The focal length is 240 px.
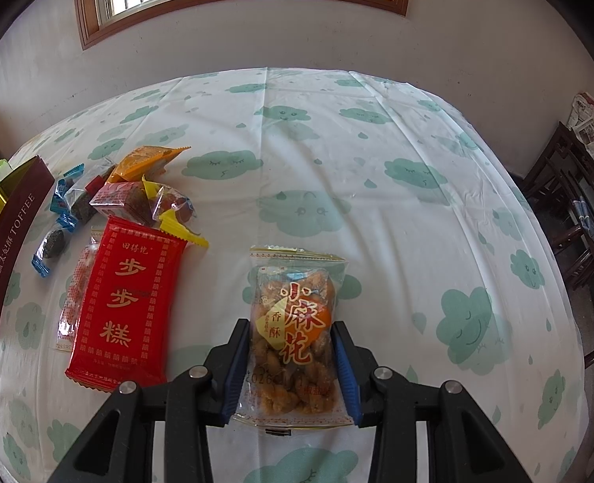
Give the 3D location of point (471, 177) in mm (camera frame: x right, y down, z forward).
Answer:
(207, -80, 228)

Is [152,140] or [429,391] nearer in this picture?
[429,391]

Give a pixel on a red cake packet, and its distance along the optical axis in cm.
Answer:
[126, 309], 10.2 cm

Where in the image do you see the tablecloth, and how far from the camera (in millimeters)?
[412,210], 182 millimeters

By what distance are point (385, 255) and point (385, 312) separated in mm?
41

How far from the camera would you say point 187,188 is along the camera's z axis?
182 mm

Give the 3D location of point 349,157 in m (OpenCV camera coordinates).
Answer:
(0.050, -0.080, 0.217)

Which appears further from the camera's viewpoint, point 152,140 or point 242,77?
point 242,77

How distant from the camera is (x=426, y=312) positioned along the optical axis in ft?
0.436

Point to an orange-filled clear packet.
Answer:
[75,301]

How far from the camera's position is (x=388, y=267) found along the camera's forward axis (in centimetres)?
15.0

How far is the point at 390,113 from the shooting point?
29.6 cm

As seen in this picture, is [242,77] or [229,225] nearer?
[229,225]

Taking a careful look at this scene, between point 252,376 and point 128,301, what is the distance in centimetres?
7.8

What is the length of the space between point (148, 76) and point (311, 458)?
4.527ft

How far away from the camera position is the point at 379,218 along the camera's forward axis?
174 millimetres

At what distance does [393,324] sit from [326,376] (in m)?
0.059

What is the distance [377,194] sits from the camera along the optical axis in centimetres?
19.0

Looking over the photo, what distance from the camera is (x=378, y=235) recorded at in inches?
6.49

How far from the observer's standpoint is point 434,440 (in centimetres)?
4.7
